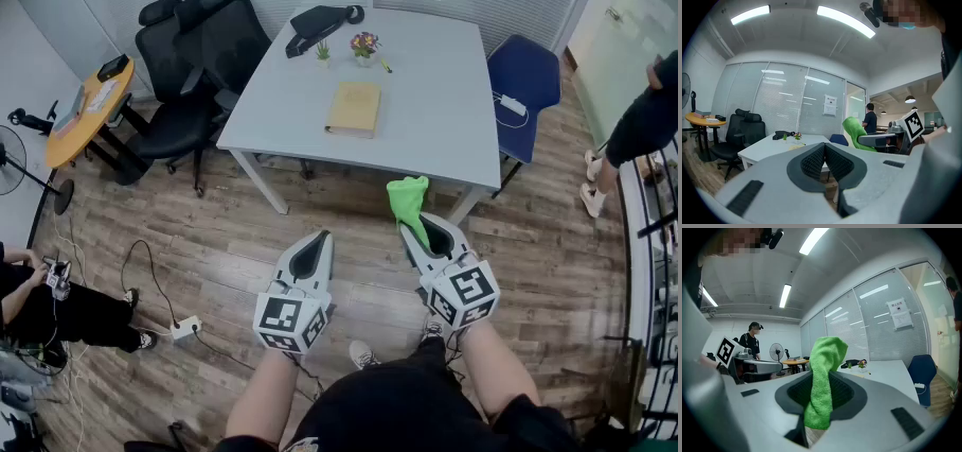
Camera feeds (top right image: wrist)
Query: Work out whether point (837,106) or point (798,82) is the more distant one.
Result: point (837,106)
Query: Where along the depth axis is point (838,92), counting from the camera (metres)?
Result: 1.71 m
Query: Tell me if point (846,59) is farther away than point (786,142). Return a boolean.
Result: true
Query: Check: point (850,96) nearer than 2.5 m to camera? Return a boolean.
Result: true
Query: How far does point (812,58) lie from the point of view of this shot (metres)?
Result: 1.58 m
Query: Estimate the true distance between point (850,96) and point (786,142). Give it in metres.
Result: 1.96 m
